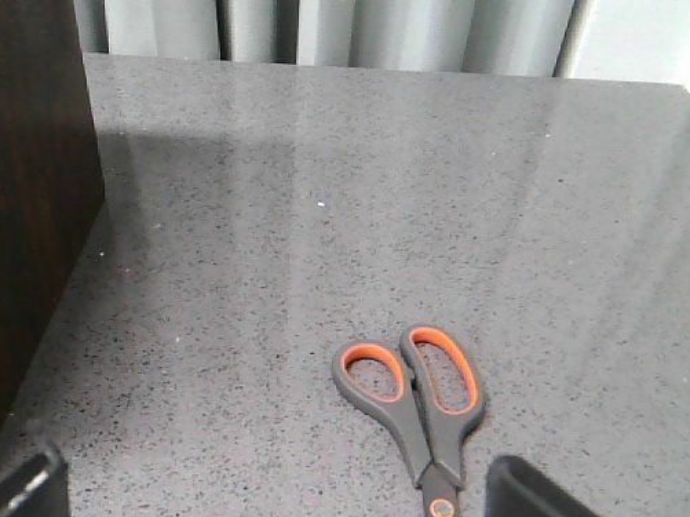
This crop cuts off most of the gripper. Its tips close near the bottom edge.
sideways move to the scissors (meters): 0.07 right
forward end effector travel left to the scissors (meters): 0.19
